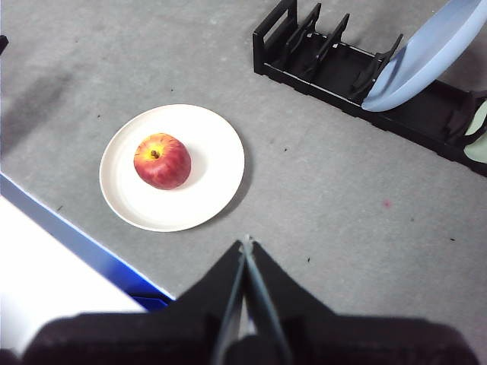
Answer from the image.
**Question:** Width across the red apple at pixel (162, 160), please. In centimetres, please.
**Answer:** 7 cm

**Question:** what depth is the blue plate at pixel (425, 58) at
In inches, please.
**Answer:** 16 in

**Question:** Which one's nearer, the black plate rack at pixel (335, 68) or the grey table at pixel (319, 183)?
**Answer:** the grey table

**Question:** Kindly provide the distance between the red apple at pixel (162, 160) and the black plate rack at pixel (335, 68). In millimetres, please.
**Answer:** 327 mm

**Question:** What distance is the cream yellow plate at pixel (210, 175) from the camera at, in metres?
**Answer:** 0.49 m

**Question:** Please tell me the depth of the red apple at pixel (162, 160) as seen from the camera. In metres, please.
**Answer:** 0.43 m

